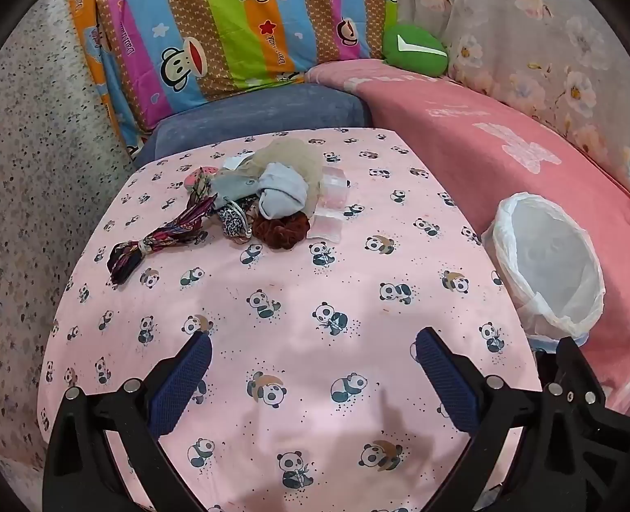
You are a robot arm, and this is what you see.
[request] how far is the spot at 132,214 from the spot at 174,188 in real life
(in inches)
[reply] 3.9 inches
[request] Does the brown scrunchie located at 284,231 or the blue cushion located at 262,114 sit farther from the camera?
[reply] the blue cushion
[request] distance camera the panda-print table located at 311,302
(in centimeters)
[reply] 25.5 centimeters
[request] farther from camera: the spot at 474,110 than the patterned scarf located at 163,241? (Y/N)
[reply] Y
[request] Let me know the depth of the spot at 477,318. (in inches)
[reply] 8.9 inches
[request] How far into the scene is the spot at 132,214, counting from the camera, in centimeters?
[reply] 38.1 centimeters
